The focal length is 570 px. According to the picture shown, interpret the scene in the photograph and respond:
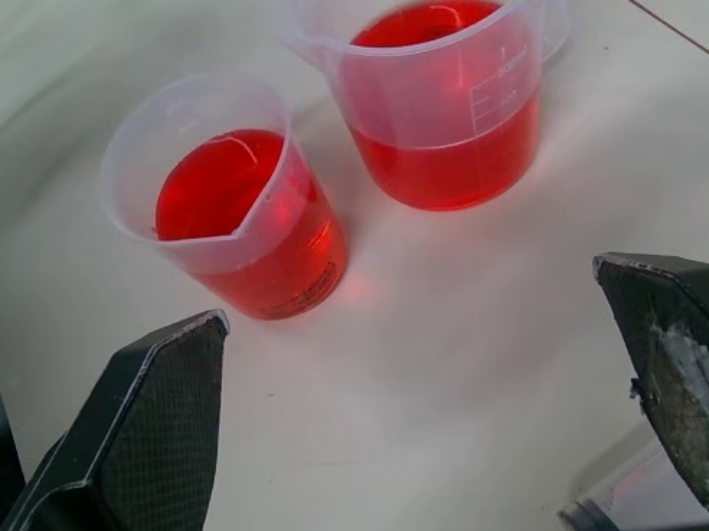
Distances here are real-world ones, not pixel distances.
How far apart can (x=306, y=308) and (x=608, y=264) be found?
0.546 feet

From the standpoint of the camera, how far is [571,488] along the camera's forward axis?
0.197 metres

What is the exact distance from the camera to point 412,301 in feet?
0.801

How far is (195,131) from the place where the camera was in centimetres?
22.8

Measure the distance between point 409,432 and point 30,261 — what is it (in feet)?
0.733

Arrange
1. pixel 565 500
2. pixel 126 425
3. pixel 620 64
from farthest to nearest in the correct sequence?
pixel 620 64
pixel 565 500
pixel 126 425

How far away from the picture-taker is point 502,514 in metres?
0.198

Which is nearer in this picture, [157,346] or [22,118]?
[157,346]

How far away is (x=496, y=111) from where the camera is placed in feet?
0.704

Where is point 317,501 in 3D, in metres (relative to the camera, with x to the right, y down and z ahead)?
(-0.014, 0.090, 0.213)

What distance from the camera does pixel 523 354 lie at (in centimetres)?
22.4

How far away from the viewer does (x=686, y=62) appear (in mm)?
268

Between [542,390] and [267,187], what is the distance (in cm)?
12.8

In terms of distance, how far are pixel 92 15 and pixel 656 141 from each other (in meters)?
0.362

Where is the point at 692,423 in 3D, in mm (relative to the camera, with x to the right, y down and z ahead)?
(44, 21, 73)

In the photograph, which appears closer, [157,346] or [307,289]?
[157,346]

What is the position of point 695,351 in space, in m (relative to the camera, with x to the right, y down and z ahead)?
(0.043, 0.011, 0.070)

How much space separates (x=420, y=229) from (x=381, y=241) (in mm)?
18

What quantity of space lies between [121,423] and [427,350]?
0.585ft

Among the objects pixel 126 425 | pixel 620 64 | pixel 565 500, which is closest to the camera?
pixel 126 425

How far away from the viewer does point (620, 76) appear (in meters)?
0.272

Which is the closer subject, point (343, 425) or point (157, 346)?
point (157, 346)

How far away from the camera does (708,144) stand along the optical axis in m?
0.246
